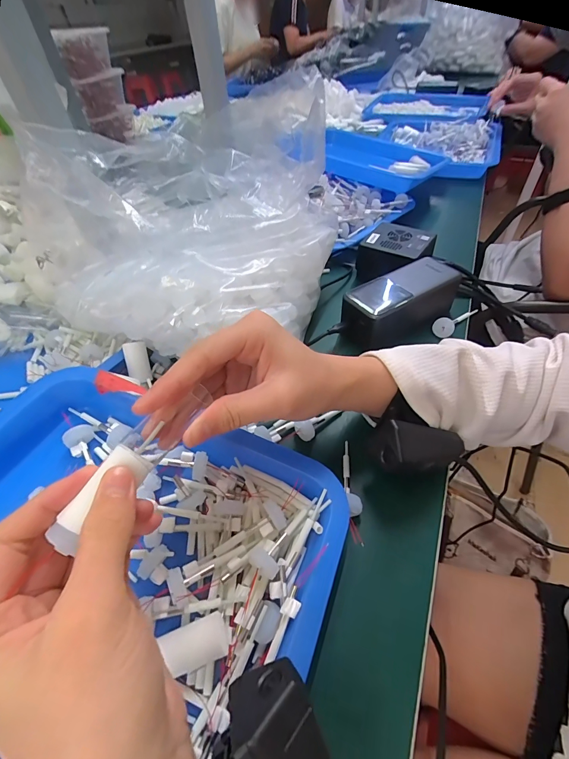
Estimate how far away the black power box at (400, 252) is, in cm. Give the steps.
Endpoints: (355, 268), (436, 236)
True span ≈ 11.3 cm
Span in pixels = √((436 - 355)² + (268 - 236)²) = 87 px
Focal length ≈ 330 px
Depth = focal length · true span / span in pixels = 330 · 11.3 / 87 = 42.9 cm
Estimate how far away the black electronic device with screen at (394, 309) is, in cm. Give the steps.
Endpoints: (342, 330), (461, 278)
True span ≈ 14.2 cm
Span in pixels = √((461 - 342)² + (330 - 278)²) = 130 px
Depth = focal length · true span / span in pixels = 330 · 14.2 / 130 = 36.0 cm
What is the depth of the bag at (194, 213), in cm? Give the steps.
Endpoints: (23, 219), (336, 221)
True span ≈ 31.9 cm
Span in pixels = √((336 - 23)² + (221 - 219)²) = 313 px
Depth = focal length · true span / span in pixels = 330 · 31.9 / 313 = 33.6 cm
